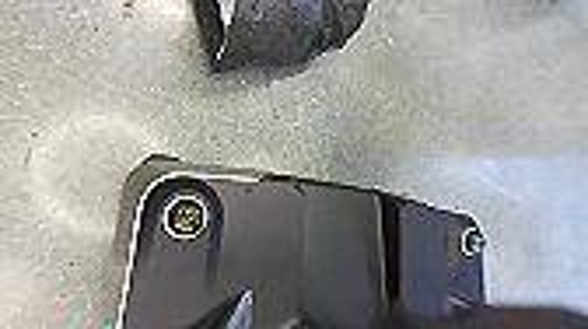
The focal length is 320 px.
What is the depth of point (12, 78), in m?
0.556
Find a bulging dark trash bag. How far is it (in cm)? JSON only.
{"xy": [260, 33], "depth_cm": 55.9}
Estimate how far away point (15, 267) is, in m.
0.559
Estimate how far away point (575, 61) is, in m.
1.443
